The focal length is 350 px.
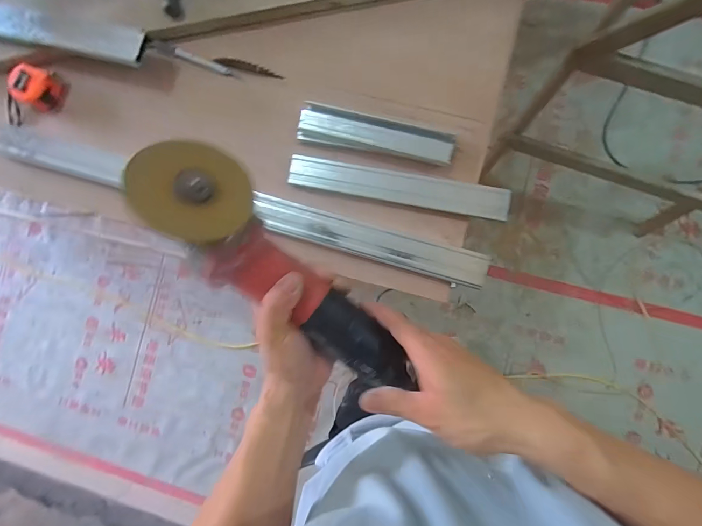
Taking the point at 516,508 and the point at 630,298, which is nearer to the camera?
the point at 516,508

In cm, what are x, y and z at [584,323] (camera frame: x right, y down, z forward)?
(80.8, 20.9, 119.8)

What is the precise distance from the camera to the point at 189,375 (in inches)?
53.90

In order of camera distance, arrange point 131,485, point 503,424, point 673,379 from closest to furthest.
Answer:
point 503,424 → point 673,379 → point 131,485

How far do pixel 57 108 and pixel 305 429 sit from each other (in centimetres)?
69.3

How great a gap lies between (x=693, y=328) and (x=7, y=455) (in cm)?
239.8

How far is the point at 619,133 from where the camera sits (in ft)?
3.884

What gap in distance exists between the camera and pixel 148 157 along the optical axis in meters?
0.271

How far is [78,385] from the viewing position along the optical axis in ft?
4.401

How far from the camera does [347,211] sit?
1.880 feet

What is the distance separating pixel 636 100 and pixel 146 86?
55.68 inches

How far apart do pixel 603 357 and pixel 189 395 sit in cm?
153.4

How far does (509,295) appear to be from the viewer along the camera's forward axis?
121.9 cm

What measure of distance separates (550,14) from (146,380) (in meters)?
2.054

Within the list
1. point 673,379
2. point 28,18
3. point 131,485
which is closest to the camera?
point 28,18

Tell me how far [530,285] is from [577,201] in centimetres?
32.6

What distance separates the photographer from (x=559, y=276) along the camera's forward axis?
4.082ft

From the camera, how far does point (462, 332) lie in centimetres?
125.4

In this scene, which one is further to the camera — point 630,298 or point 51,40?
point 630,298

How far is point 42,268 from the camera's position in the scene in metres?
1.421

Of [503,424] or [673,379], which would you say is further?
[673,379]

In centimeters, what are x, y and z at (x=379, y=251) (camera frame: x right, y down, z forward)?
(4.7, -1.9, 56.4)

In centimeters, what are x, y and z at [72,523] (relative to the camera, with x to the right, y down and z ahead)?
(-88.2, 82.6, 110.0)
